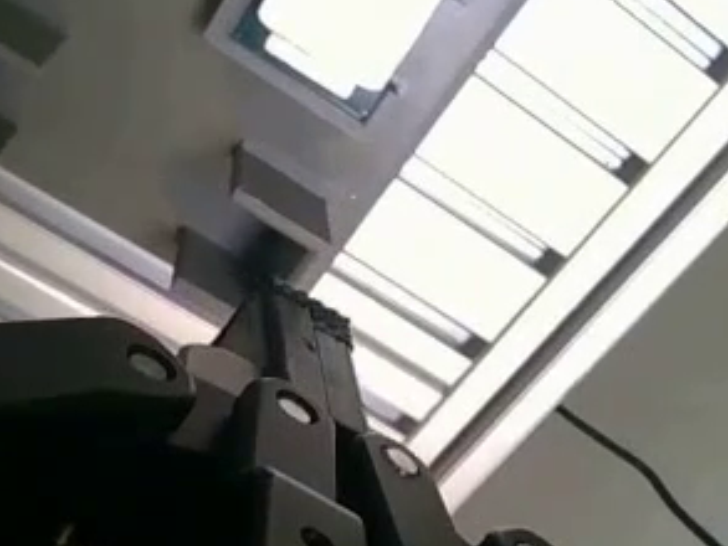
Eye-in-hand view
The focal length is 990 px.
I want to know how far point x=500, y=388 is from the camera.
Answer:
14.5 inches.
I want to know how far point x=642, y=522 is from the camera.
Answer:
59.3 inches.
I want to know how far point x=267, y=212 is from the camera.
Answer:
11.0 inches.
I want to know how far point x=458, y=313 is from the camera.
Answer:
13.8 inches.
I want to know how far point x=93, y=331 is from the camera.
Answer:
4.2 inches.
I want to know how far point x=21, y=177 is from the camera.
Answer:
12.0 inches.
